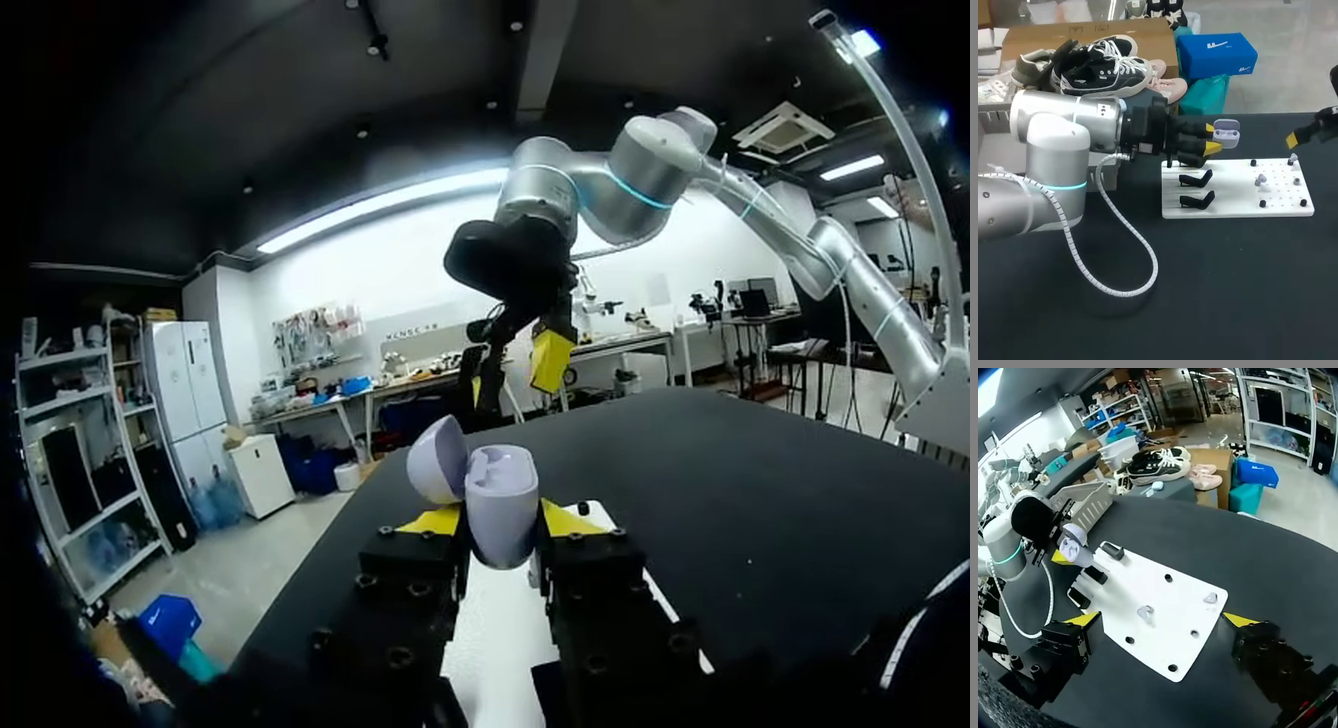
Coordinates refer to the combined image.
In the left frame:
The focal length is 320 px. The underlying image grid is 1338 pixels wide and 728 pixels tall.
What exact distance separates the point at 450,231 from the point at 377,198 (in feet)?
2.836

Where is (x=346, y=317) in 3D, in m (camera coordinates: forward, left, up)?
(2.945, 1.648, 0.655)

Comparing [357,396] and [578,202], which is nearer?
[578,202]

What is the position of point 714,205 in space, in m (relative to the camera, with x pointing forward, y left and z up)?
(3.002, -2.659, 2.258)

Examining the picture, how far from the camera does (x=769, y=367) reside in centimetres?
266.2

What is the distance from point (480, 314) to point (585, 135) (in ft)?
7.243

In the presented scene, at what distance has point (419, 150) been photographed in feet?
7.923

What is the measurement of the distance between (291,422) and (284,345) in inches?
35.06

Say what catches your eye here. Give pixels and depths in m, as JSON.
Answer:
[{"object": "case", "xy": [501, 511], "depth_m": 0.095}]

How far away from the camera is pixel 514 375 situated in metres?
3.162

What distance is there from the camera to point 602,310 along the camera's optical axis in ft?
8.733

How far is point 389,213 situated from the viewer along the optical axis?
291.9 centimetres

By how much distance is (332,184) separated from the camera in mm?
2382

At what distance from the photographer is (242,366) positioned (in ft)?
8.656

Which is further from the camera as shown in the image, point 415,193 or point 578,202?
point 415,193

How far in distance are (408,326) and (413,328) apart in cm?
5.0

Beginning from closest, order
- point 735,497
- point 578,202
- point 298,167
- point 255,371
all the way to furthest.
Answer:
point 735,497, point 578,202, point 298,167, point 255,371

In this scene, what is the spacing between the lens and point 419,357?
3032 millimetres
